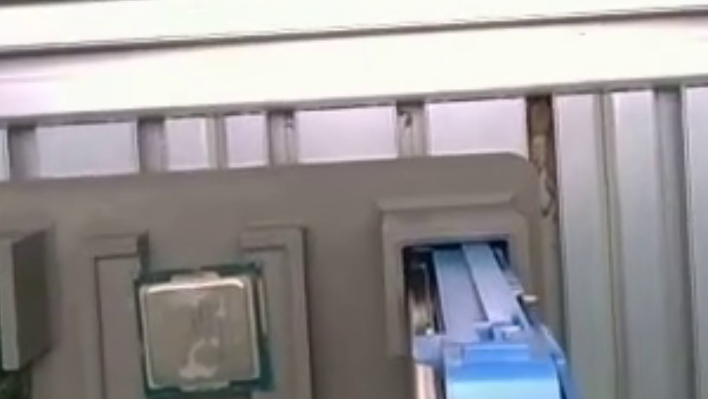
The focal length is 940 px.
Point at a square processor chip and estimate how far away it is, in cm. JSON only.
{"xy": [201, 331], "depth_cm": 26.6}
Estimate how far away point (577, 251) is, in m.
0.290
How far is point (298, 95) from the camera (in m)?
0.288
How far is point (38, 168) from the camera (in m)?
0.285
